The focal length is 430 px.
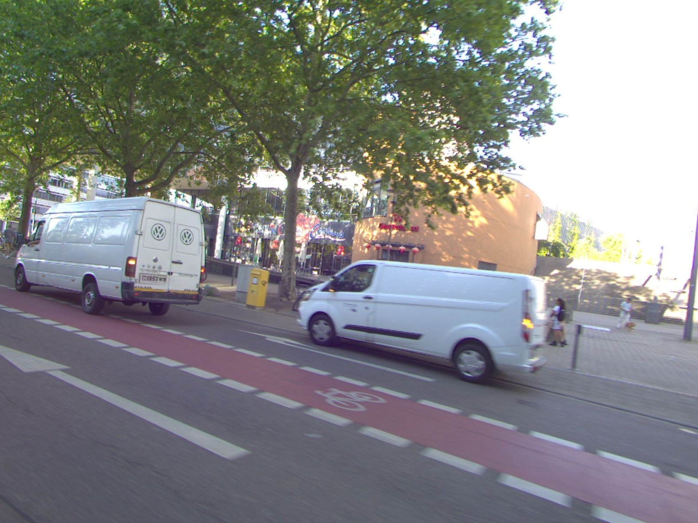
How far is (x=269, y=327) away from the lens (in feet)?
37.4

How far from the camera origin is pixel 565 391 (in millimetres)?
8203

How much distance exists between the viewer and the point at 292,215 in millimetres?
18124

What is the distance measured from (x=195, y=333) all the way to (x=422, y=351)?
15.3ft

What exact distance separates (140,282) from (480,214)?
33248mm

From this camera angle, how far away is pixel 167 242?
8986mm

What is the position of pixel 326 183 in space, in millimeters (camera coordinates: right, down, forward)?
(-1165, -3856, 22291)

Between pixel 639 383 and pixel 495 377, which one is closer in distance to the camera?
pixel 495 377

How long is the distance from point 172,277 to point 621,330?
78.3 ft

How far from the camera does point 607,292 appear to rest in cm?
4097

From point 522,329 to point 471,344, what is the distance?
893 millimetres

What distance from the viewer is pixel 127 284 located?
8.58 m

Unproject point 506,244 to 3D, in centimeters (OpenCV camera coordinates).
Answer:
(1433, -150, 3989)

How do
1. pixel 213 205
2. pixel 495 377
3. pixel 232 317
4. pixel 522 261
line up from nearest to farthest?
pixel 495 377 → pixel 232 317 → pixel 213 205 → pixel 522 261

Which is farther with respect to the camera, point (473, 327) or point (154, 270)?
point (154, 270)

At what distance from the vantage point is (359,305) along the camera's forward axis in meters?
8.98

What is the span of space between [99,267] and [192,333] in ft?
8.27

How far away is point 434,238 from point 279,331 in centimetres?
2721

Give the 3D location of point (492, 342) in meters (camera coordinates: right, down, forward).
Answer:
(2.50, 1.36, 7.56)

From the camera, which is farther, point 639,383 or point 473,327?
point 639,383

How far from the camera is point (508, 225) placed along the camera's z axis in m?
40.0

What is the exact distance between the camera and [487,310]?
7.71 metres

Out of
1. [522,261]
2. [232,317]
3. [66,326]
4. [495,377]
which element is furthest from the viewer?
[522,261]
